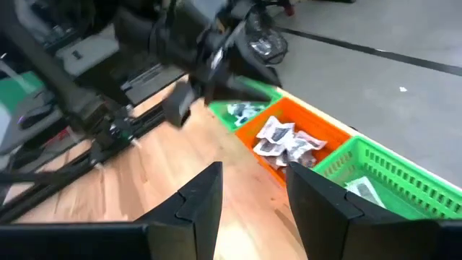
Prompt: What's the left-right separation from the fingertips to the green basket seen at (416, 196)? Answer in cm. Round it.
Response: 19 cm to the right

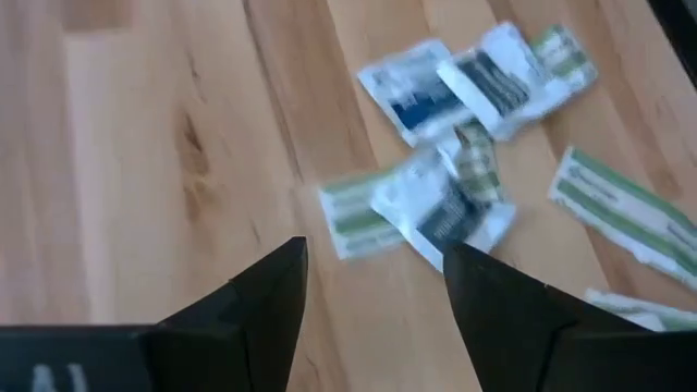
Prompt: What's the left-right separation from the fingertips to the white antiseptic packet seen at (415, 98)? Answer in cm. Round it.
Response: 2 cm to the right

